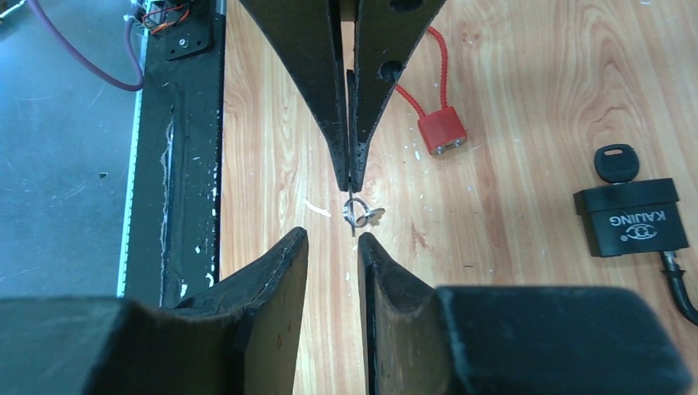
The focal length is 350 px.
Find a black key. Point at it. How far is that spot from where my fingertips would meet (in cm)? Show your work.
Where the fingertips would meet: at (331, 238), depth ~ 14.9 cm
Black key: at (616, 162), depth ~ 25.1 cm
Ahead = object depth - fingertip depth = 25.1 - 14.9 = 10.2 cm
Right of the fingertips ~ 20.1 cm
Down from the fingertips ~ -4.2 cm
Total distance = sqrt(ahead**2 + right**2 + down**2) = sqrt(10.2**2 + 20.1**2 + (-4.2)**2) = 22.9 cm
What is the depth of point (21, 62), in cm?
56.2
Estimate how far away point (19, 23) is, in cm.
58.8
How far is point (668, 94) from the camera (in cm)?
26.7
